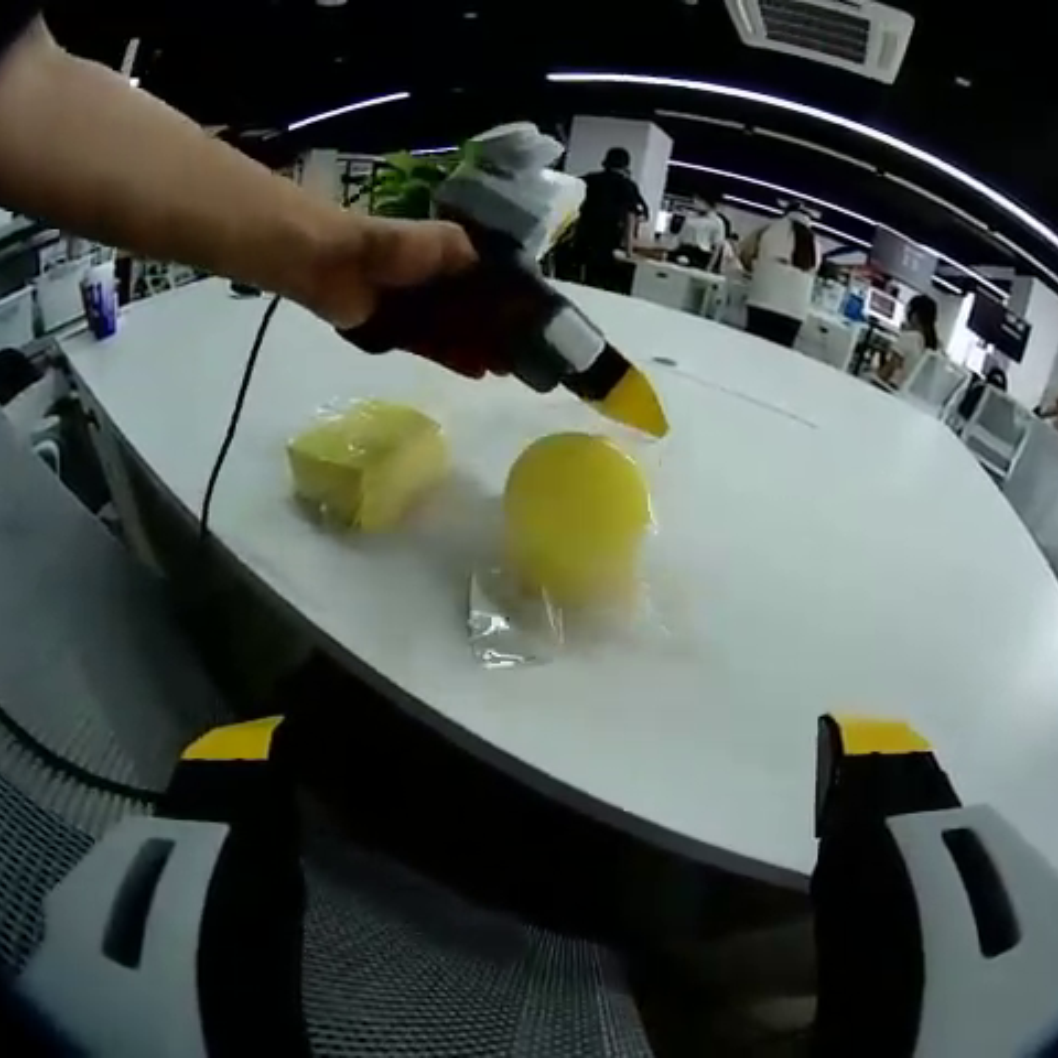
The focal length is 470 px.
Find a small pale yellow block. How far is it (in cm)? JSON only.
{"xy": [364, 463], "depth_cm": 24.9}
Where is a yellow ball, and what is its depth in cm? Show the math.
Location: (576, 490)
Opposite edges: (578, 435), (578, 605)
Size in the image = 605 - 435 = 170 px
True size ~ 8.8 cm
Depth = focal length * true size / size in the image = 470 * 8.8 / 170 = 24.3 cm
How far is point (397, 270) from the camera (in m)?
0.186
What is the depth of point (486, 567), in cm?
25.6
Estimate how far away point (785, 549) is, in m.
0.312
